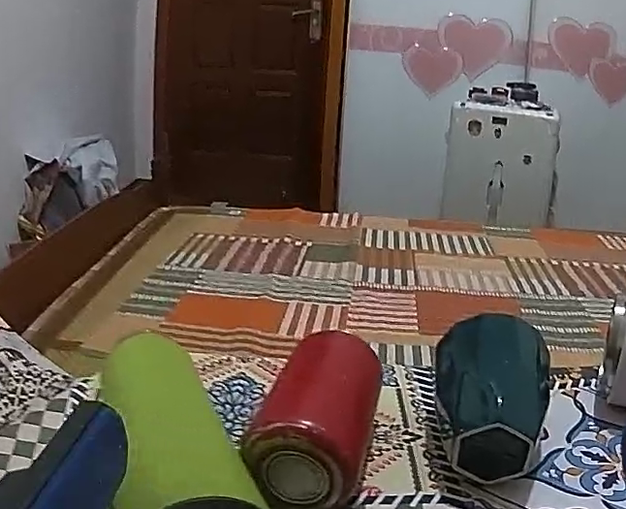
Checking: how far is the spot at pixel x=483, y=5 from the spot at pixel x=316, y=60?
[A] 0.9 meters
[B] 1.9 meters
[C] 0.5 meters
[D] 0.2 meters
[A]
Q: distance between the spot at pixel x=369, y=57 and the spot at pixel x=39, y=508?
[A] 1.3 meters
[B] 2.2 meters
[C] 0.7 meters
[B]
the spot at pixel x=614, y=49 vs the spot at pixel x=271, y=432, which is further away
[A] the spot at pixel x=614, y=49
[B] the spot at pixel x=271, y=432
[A]
Given the spot at pixel x=39, y=508 and the spot at pixel x=483, y=5, return the one farther from the camera.
[A] the spot at pixel x=483, y=5
[B] the spot at pixel x=39, y=508
[A]
Is the spot at pixel x=316, y=60 more in the foreground than the spot at pixel x=367, y=31?
[A] Yes
[B] No
[B]
